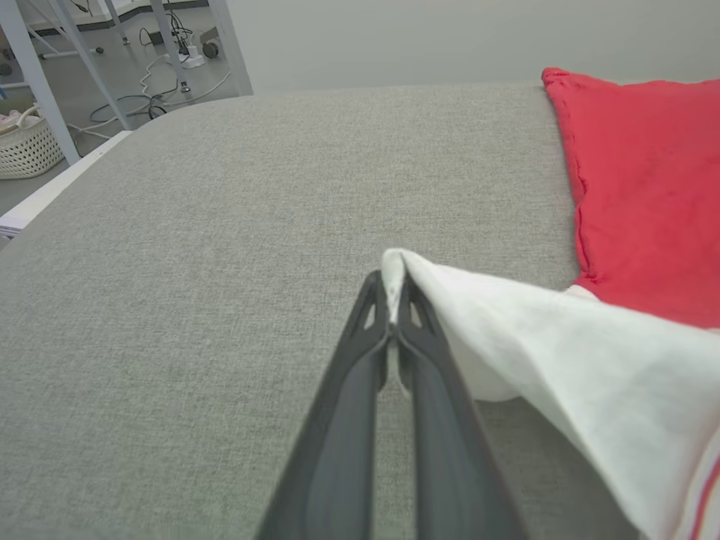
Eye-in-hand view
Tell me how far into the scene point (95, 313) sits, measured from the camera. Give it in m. 0.207 m
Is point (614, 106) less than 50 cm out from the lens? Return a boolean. true
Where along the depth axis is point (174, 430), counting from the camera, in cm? 16.1 cm
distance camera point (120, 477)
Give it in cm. 15.2 cm
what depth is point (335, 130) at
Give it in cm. 30.9 cm
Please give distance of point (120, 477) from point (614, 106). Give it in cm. 38.5 cm
